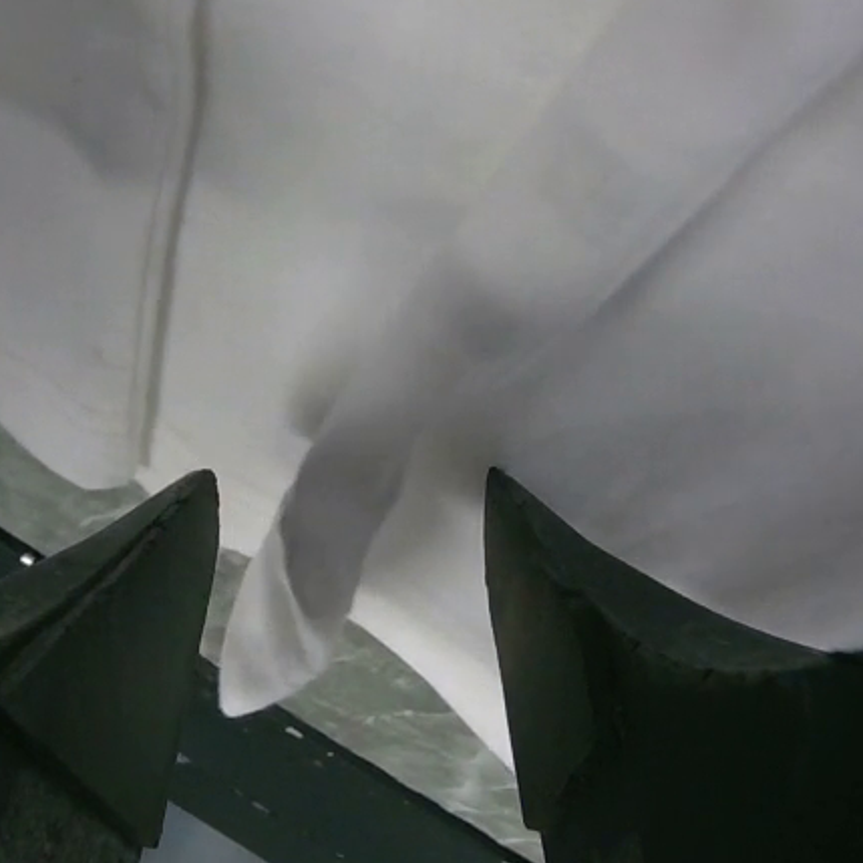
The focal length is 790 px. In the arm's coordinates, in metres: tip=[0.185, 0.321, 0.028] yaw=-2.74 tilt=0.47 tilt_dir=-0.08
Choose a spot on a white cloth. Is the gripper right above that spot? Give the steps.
White cloth: at (608, 206)
Where the gripper would land: (359, 473)
Offset right in the picture ≈ 0.036 m
Offset up in the picture ≈ 0.060 m
Picture right, in the arm's axes = (cos(yaw), sin(yaw)) = (cos(-2.74), sin(-2.74)) = (-0.920, -0.391)
Picture up, in the arm's axes = (-sin(yaw), cos(yaw)) = (0.391, -0.920)
Move = offset right · picture right + offset up · picture up = 0.036 · (-0.920, -0.391) + 0.060 · (0.391, -0.920) = (-0.010, -0.069) m
Target = tip + move = (0.185, 0.321) + (-0.010, -0.069) = (0.175, 0.252) m
Distance to move = √((-0.010)² + (-0.069)²) = 0.070 m
Lined up (within 0.02 m)? 0.070 ≥ 0.02, so no
